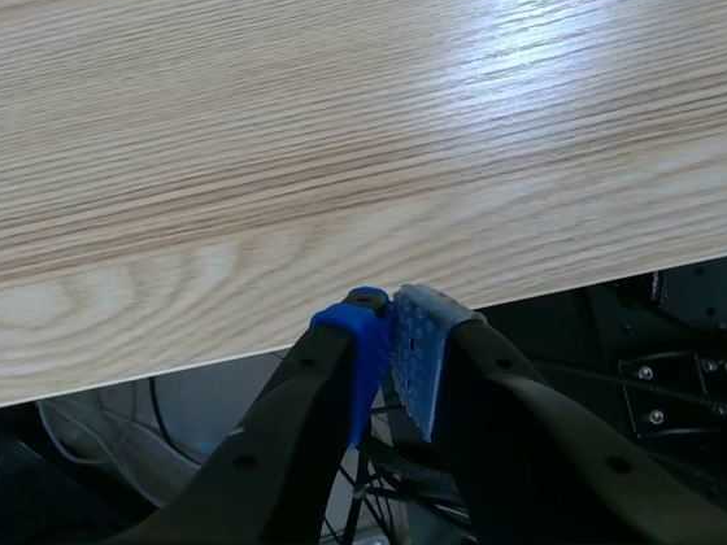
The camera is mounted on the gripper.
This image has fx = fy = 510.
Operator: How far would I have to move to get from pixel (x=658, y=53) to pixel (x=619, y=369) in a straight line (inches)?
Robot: 9.9 in
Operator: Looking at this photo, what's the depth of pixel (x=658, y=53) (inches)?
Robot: 6.1 in
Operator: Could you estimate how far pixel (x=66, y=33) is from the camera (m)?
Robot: 0.161 m
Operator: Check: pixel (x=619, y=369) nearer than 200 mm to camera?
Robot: no
